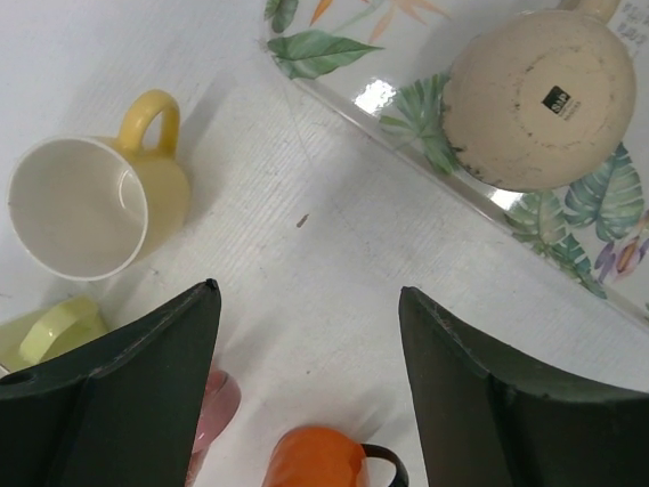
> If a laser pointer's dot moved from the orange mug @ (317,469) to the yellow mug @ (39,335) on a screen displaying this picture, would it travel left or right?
left
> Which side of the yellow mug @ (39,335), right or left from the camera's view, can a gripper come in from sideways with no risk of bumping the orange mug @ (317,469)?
left
